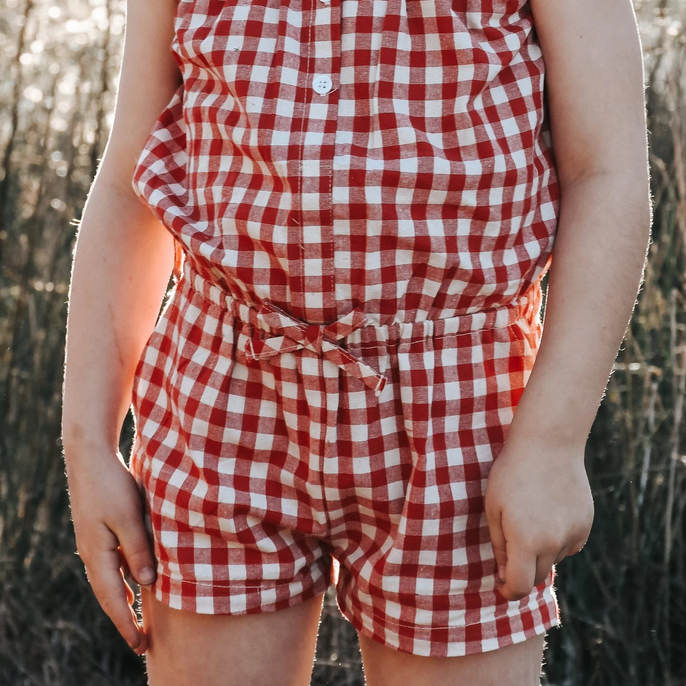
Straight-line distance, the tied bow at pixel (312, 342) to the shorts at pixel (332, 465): 7.3 centimetres.
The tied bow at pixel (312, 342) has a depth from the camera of 72.3 centimetres.
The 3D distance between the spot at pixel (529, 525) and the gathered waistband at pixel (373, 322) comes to 14.7 centimetres.
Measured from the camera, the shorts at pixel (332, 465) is 72.3 centimetres away.
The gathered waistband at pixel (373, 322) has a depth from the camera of 72.3 centimetres.
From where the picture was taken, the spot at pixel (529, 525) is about 68.6 centimetres away.
